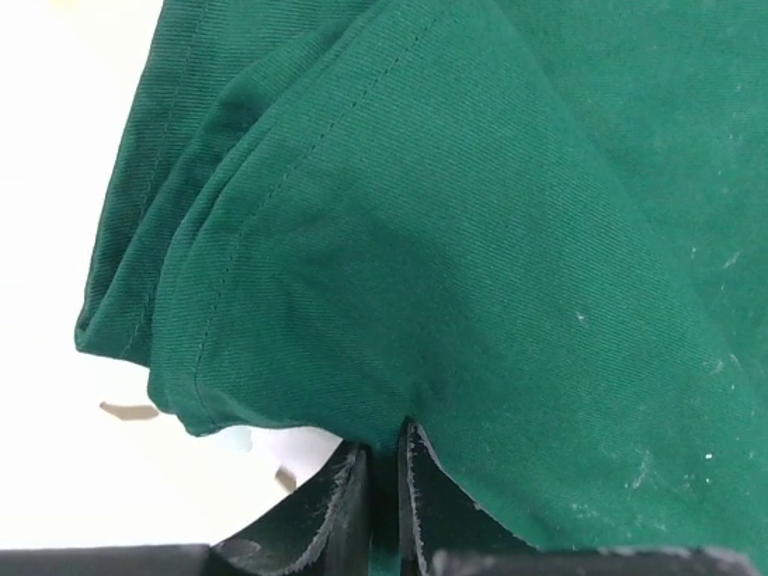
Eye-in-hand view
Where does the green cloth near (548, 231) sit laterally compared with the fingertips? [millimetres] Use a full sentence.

The horizontal offset in the image from the tool tip to the green cloth is 38 mm right.

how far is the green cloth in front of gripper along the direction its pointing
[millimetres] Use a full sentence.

Along the tool axis, the green cloth sits beyond the tool tip by 23 mm.

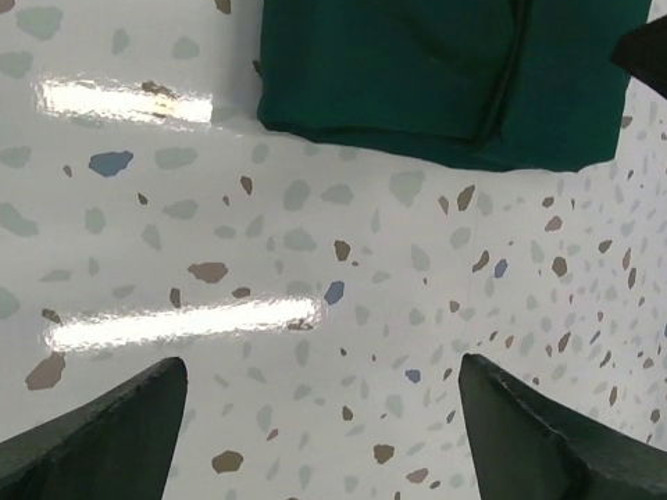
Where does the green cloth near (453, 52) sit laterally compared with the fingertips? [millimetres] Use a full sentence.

The horizontal offset in the image from the tool tip to the green cloth is 62 mm right.

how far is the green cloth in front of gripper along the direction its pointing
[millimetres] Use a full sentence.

Along the tool axis, the green cloth sits beyond the tool tip by 195 mm.

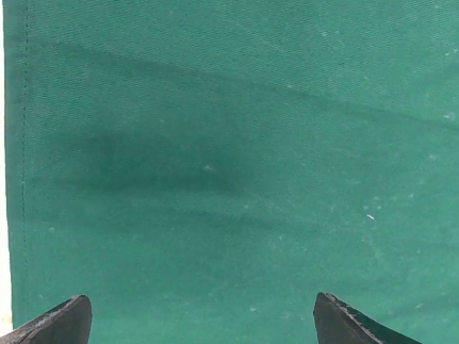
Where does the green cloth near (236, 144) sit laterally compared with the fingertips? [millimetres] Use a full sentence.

The horizontal offset in the image from the tool tip to the green cloth is 13 mm right.

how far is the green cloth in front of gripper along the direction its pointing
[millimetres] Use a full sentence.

Along the tool axis, the green cloth sits beyond the tool tip by 62 mm.

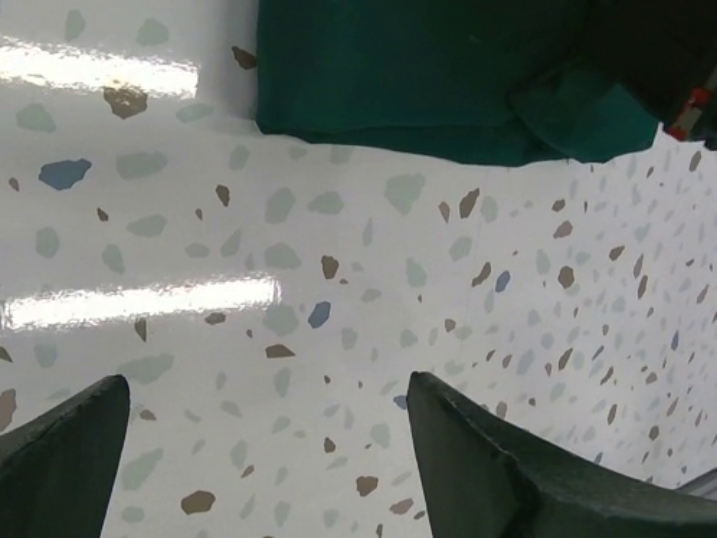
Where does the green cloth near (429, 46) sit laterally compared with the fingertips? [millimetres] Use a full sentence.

The horizontal offset in the image from the tool tip to the green cloth is 63 mm right.

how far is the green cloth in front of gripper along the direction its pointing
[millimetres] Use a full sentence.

Along the tool axis, the green cloth sits beyond the tool tip by 149 mm.

